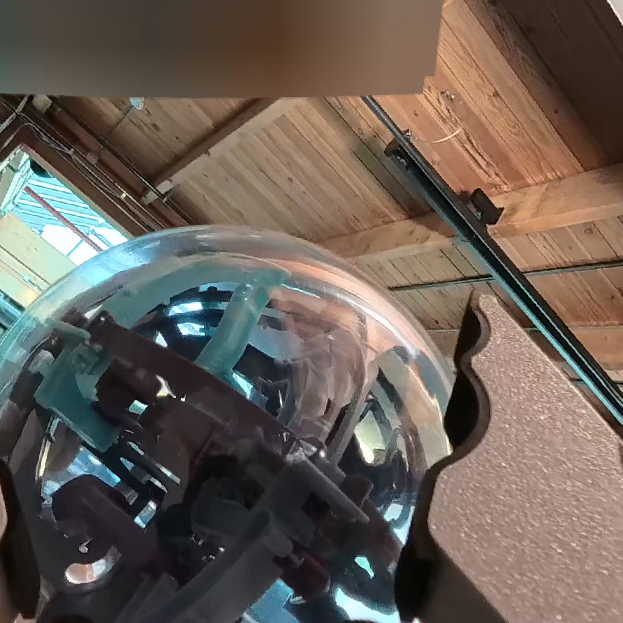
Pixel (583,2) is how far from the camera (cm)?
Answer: Pixel (583,2) is at a depth of 244.9 cm.
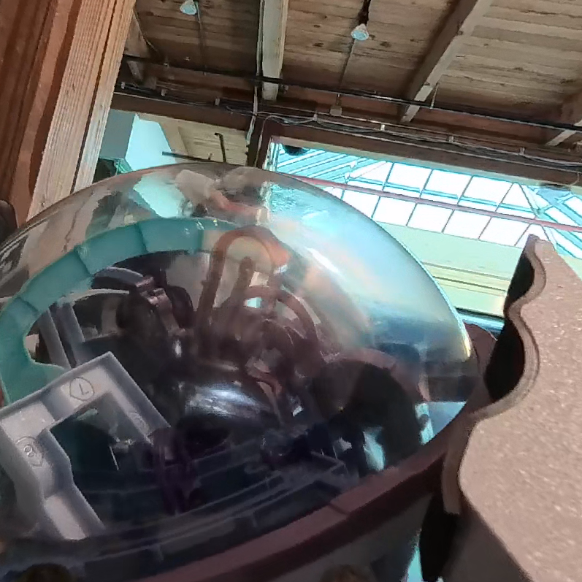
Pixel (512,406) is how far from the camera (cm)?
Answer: Pixel (512,406) is at a depth of 8.6 cm.
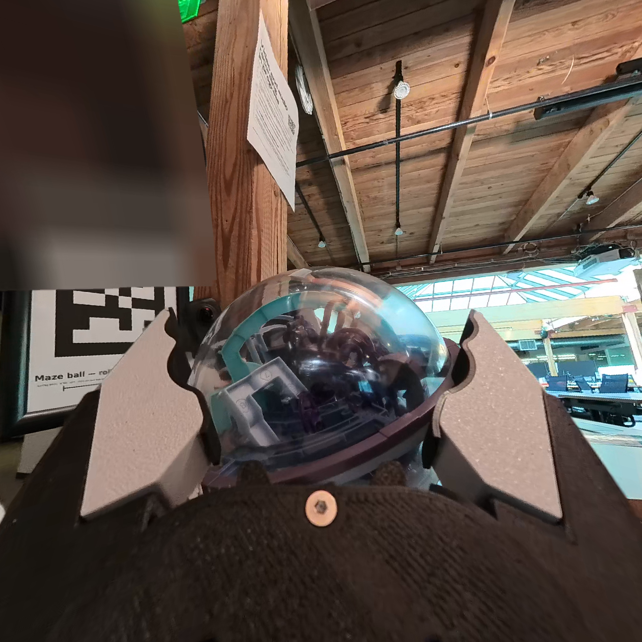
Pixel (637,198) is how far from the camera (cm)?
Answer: Pixel (637,198) is at a depth of 357.9 cm.
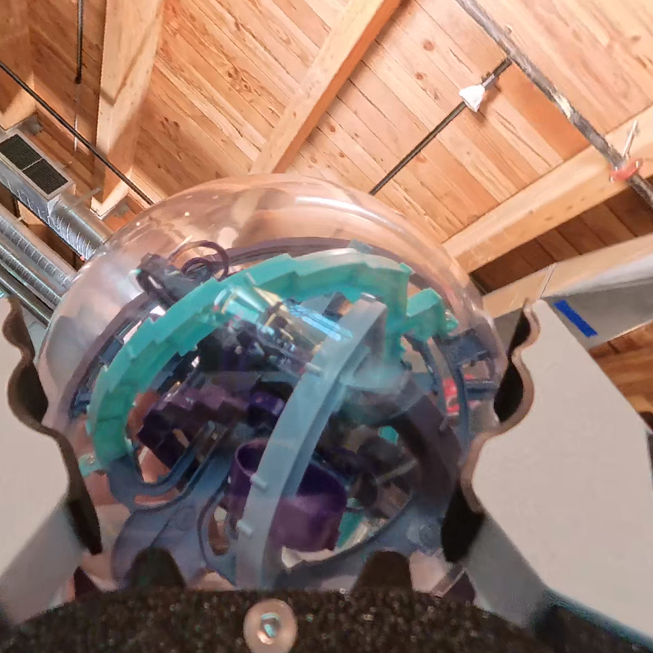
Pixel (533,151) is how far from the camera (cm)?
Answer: Pixel (533,151) is at a depth of 240.2 cm.
